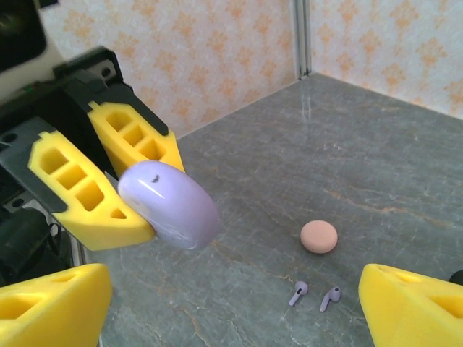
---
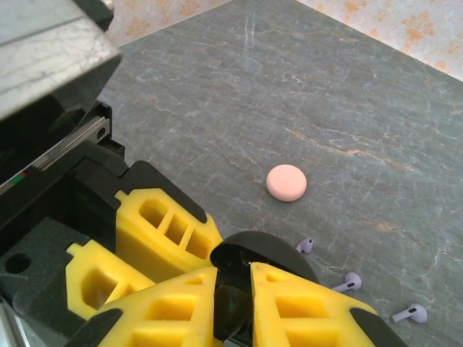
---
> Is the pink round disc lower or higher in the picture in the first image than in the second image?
Lower
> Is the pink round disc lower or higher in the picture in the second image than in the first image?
Higher
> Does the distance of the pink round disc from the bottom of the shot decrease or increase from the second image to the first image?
Decrease
